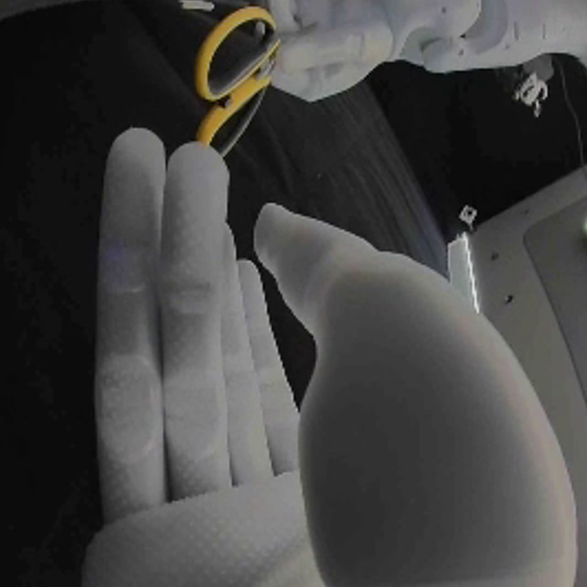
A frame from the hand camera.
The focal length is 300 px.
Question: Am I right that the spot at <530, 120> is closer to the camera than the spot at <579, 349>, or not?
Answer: nope

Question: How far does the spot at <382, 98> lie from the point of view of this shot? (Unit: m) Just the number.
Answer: 2.21

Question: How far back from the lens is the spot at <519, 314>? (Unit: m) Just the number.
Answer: 1.42

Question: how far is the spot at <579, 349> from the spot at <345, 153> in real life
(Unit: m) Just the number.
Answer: 1.42

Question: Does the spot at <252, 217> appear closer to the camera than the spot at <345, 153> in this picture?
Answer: yep

